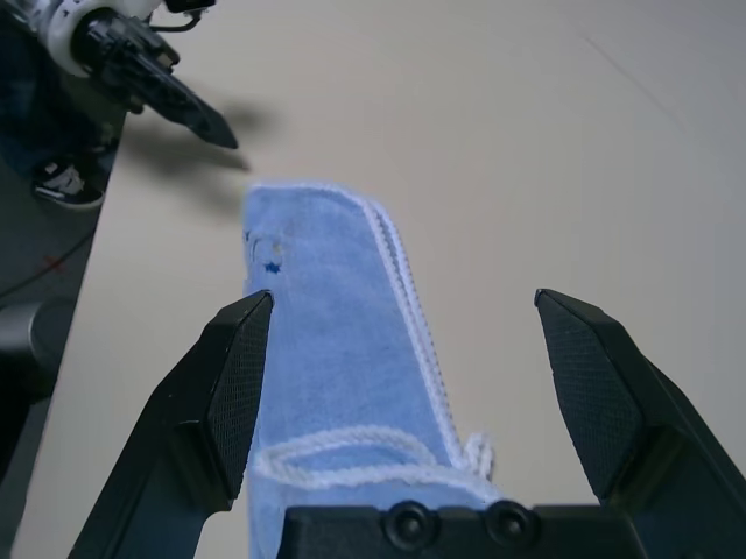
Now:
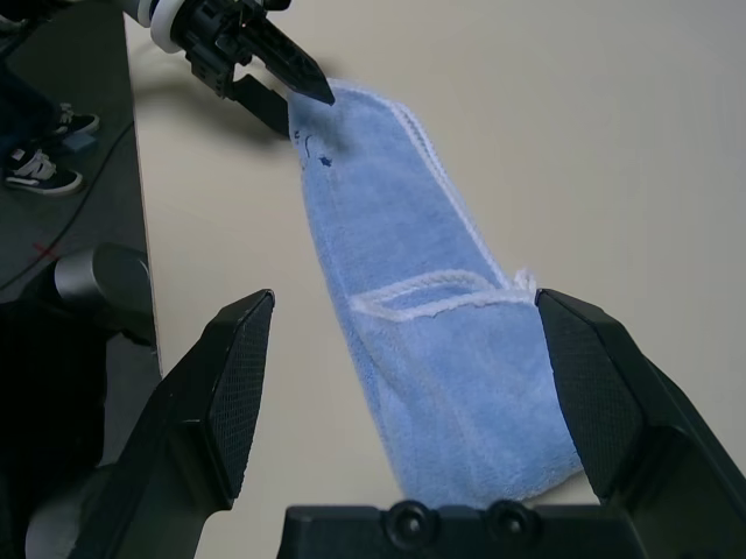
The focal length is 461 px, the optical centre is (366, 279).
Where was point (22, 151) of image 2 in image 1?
[55, 165]
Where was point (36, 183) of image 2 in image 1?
[62, 196]
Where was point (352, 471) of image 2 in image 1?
out of view
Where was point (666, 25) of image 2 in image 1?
[700, 149]
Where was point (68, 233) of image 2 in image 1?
[80, 250]
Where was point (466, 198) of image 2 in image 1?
[429, 331]
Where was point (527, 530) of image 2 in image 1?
on the gripper
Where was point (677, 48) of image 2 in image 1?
[711, 179]
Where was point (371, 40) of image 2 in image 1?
[367, 123]
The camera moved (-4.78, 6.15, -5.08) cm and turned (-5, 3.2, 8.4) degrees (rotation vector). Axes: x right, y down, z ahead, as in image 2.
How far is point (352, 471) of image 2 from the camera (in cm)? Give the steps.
Same point in image 1: out of view, so can't triangulate
Estimated depth ~ 26.4 cm
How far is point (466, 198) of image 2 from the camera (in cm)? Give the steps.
Same point in image 1: (429, 331)
Lens distortion: small
Corrected for the turn = (429, 331) rotated by (5, -3.2, -8.4) degrees = (407, 283)
Shift in y = 283 - 198 = 85 px
Pixels from centre = 283 - 279 = 4 px
Depth = (focal length * move down - pixels from centre * move ahead) / shift = (461 * 6.15 - 4 * (-5.08)) / 85 = (2835.15 - (-20.32)) / 85 = 2855.47 / 85 = 33.6 cm
